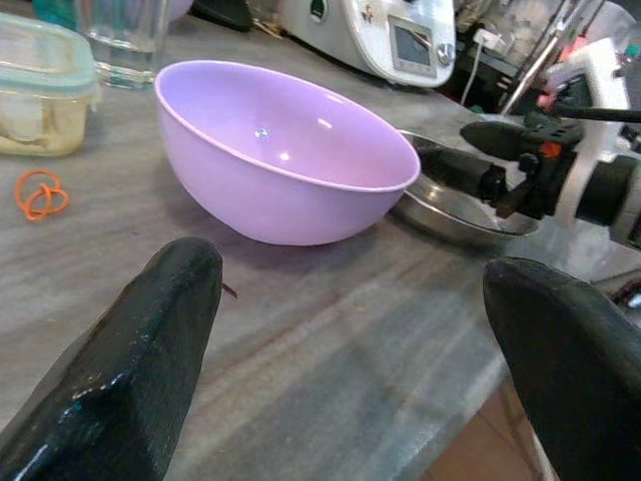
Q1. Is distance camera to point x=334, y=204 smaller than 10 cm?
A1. no

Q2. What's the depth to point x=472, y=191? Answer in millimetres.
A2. 316 mm

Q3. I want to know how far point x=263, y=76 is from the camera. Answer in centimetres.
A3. 26.4 cm

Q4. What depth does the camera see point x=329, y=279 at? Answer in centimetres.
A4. 21.9 cm

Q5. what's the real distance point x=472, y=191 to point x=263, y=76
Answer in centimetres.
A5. 17.7 cm

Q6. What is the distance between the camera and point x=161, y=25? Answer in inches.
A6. 12.2 in

